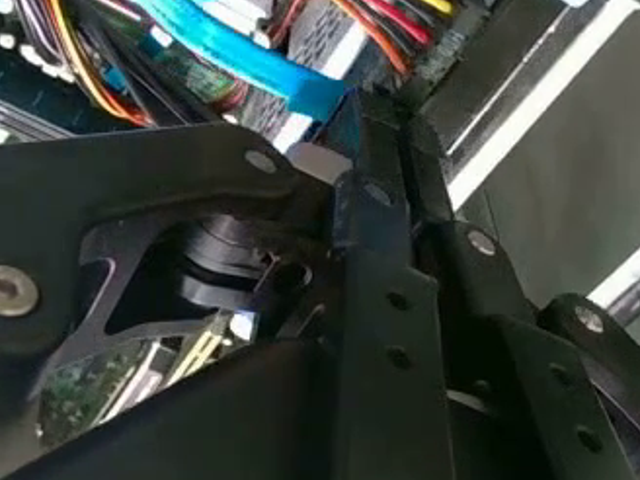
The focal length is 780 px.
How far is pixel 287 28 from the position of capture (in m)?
0.228

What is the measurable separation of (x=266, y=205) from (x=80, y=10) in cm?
16.9

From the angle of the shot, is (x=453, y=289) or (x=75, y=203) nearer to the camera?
(x=75, y=203)

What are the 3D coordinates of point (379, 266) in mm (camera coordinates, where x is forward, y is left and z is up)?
(95, -7, -3)

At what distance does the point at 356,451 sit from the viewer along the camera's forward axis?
2.69 inches

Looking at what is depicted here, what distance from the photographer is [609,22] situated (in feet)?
0.491

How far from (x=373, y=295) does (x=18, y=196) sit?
0.132 ft

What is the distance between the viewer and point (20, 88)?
29.2 cm

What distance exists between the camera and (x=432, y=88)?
0.529ft

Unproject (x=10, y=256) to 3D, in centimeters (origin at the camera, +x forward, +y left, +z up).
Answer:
(7.5, 3.0, -0.2)

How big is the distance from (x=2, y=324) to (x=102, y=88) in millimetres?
212

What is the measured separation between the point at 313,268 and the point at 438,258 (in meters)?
0.027

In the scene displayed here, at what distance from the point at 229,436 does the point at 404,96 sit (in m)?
0.103

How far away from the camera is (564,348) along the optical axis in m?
0.099

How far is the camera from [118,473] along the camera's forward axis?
0.065m

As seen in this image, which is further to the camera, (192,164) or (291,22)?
(291,22)

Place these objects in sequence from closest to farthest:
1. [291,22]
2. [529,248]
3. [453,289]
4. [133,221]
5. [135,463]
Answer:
[135,463] → [133,221] → [453,289] → [291,22] → [529,248]

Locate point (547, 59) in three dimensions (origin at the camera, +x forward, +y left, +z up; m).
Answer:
(0.157, -0.047, 0.037)

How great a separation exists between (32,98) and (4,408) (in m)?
0.246

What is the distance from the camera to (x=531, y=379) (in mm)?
90

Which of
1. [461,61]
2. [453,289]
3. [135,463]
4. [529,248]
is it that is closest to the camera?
[135,463]

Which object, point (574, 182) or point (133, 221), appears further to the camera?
point (574, 182)

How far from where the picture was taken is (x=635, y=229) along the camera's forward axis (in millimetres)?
186
